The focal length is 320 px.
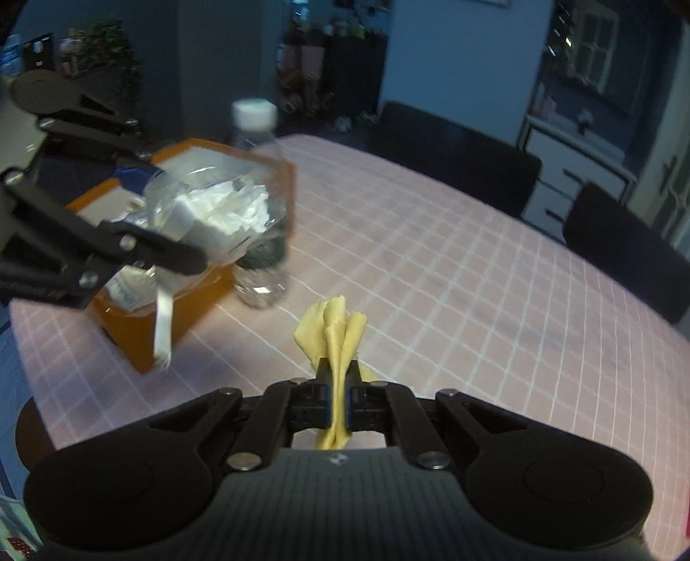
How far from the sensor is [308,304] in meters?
0.393

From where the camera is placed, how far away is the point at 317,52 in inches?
86.27

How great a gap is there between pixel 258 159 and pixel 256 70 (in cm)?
250.2

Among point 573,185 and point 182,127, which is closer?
point 573,185

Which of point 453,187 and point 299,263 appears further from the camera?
point 453,187

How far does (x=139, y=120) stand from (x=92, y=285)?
191.9 centimetres

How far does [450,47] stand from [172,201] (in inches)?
74.57

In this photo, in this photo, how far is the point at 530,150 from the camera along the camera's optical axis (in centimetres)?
149.0

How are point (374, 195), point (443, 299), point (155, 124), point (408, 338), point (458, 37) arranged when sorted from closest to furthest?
point (408, 338)
point (443, 299)
point (374, 195)
point (458, 37)
point (155, 124)

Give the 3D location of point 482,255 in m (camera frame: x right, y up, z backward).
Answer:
(0.231, 0.060, -0.499)

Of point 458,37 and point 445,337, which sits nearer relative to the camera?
point 445,337

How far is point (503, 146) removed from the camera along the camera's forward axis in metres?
0.595

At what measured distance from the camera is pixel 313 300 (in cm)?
39.8

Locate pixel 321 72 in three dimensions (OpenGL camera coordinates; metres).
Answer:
(-0.190, 1.910, -2.338)

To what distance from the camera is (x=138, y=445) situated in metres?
0.053

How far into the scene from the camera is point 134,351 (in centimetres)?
27.0

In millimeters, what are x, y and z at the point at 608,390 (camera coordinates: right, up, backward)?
(382, -142, -330)

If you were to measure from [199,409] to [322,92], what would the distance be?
305.3cm

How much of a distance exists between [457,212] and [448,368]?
0.353 meters

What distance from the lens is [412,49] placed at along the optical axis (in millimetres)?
1461

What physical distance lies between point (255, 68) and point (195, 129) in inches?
28.41

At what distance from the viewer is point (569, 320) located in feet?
1.367

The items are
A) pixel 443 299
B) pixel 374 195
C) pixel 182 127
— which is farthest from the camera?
pixel 182 127
